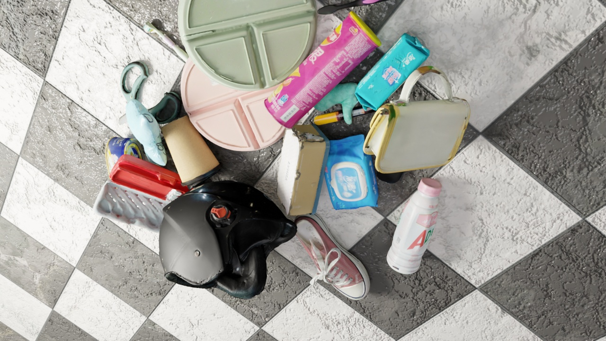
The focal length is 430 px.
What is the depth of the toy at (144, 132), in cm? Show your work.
Edges: (128, 101), (166, 162)
Actual size parallel to the image plane ≈ 14.4 cm
Apparent size = √((166 − 128)² + (162 − 101)²) = 72 px
Depth = focal length × actual size / apparent size = 430 × 14.4 / 72 = 86.0 cm
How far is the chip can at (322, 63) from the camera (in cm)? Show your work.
Edges: (367, 25), (274, 119)
Actual size parallel to the image plane ≈ 22.0 cm
Apparent size = √((367 − 274)² + (119 − 25)²) = 132 px
Depth = focal length × actual size / apparent size = 430 × 22.0 / 132 = 71.7 cm
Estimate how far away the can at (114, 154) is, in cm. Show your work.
Edges: (110, 139), (110, 177)
Actual size parallel to the image plane ≈ 8.5 cm
Apparent size = 177 − 139 = 38 px
Depth = focal length × actual size / apparent size = 430 × 8.5 / 38 = 96.2 cm
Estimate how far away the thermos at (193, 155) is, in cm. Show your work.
Edges: (172, 121), (203, 180)
Actual size parallel to the image plane ≈ 13.7 cm
Apparent size = √((203 − 172)² + (180 − 121)²) = 67 px
Depth = focal length × actual size / apparent size = 430 × 13.7 / 67 = 87.9 cm
